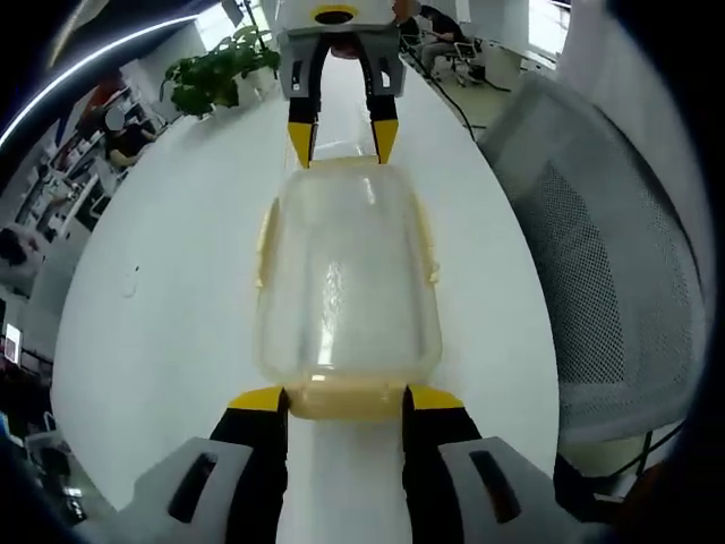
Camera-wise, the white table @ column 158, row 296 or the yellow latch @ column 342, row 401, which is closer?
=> the yellow latch
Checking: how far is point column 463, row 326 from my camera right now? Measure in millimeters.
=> 196 millimeters
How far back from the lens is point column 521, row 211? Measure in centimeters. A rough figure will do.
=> 29 centimeters
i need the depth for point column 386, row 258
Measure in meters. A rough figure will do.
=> 0.18 meters
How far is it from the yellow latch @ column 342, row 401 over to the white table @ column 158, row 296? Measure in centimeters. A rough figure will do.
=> 33 centimeters
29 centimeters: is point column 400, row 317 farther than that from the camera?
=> no
